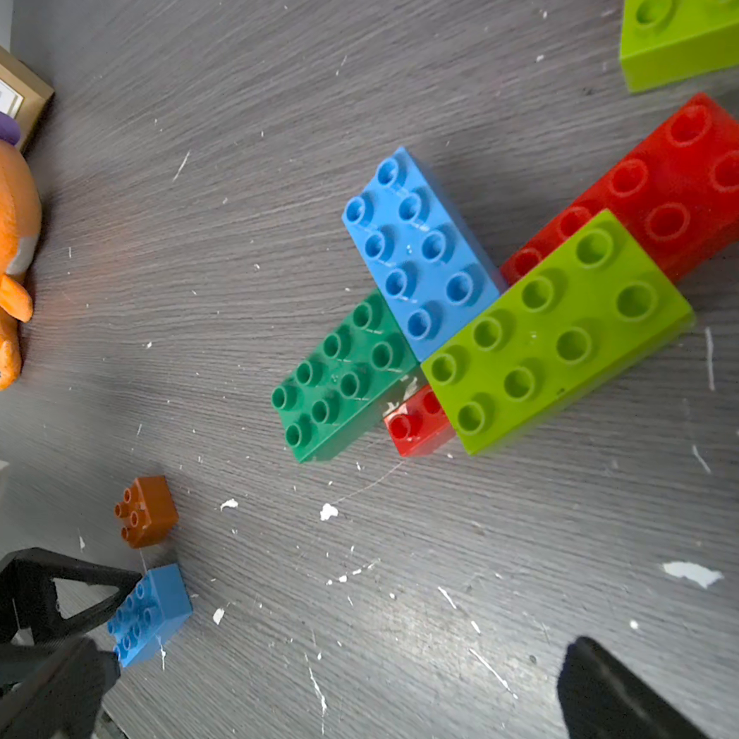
Operator: To place the lime brick at (596, 309) at the orange square brick at (145, 510), which direction across the image would it travel, left or right?
Robot: left
Operator: Would the lime brick at (596, 309) be too wide for fingers opened to 7 cm? True or false?
Robot: false
Operator: Does sliding the lime brick at (596, 309) across to the orange square brick at (145, 510) bring it closer to the camera or take it farther from the camera?
Robot: farther
